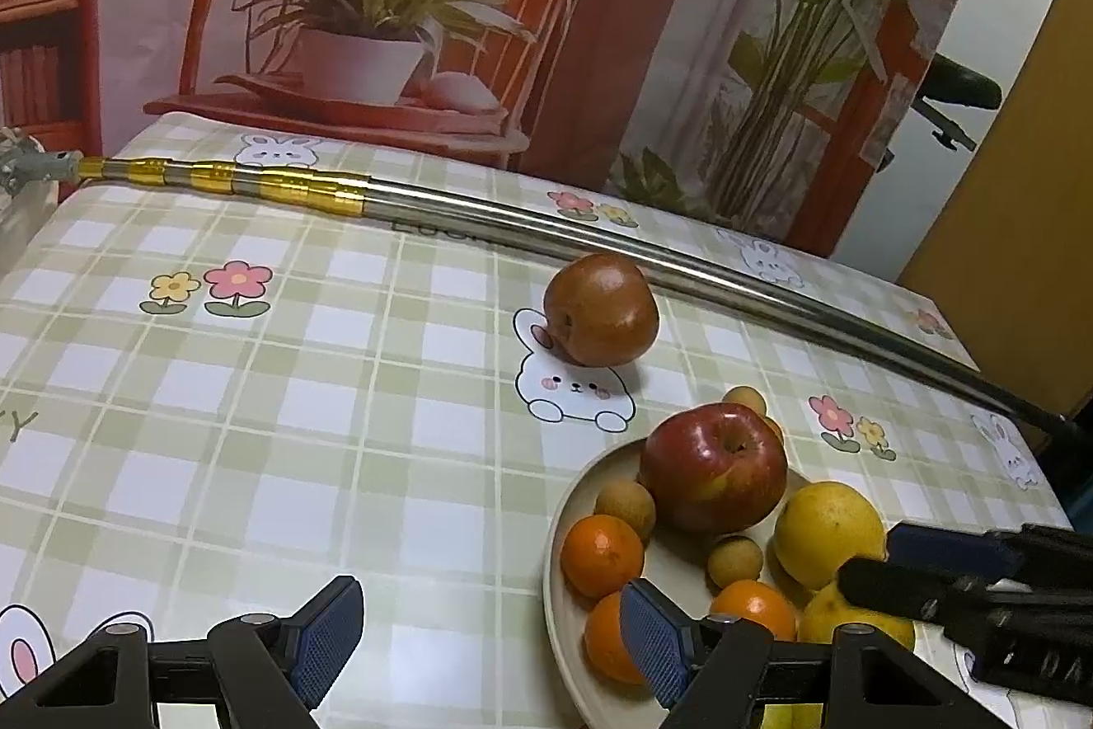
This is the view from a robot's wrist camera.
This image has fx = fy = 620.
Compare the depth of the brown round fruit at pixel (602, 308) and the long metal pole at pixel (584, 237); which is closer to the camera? Pretty sure it's the brown round fruit.
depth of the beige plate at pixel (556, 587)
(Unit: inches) The depth is 9.6 inches.
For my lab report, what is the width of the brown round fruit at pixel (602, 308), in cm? I'd put it at 6.5 centimeters.
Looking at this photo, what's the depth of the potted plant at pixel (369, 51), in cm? 57.9 centimeters or so.
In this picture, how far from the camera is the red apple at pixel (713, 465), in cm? Roughly 25.4 centimeters.
